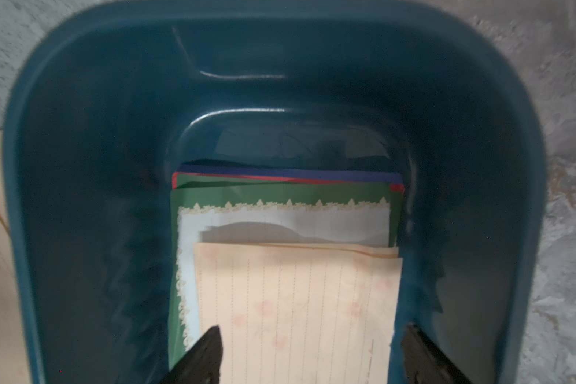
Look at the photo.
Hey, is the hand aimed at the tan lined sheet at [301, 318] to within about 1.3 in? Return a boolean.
True
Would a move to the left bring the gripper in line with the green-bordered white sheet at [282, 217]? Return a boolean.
True
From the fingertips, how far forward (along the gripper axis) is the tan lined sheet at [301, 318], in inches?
Roughly 1.0 in
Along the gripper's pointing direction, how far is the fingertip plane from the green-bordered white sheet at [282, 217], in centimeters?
Roughly 3.9 cm
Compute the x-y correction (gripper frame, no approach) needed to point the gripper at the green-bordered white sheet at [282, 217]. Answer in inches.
0.7 in left; 1.1 in up
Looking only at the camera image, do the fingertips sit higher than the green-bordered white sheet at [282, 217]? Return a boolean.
False
